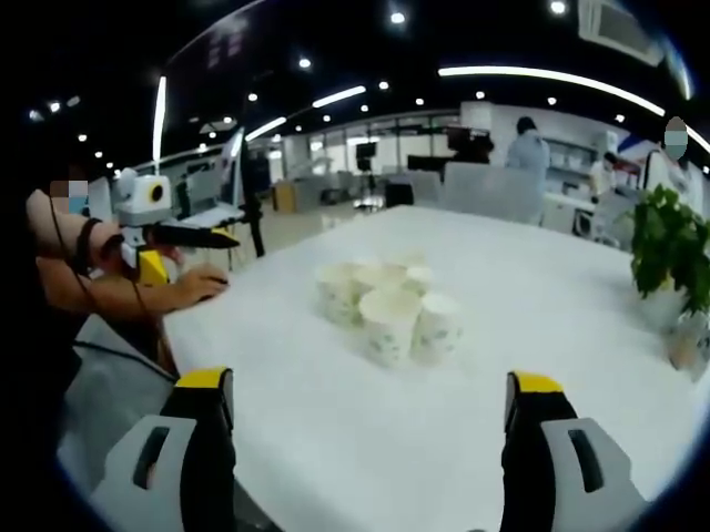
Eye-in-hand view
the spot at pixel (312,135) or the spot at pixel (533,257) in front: The spot at pixel (533,257).
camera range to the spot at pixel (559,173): 3.18m.
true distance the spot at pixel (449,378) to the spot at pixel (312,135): 6.31m.
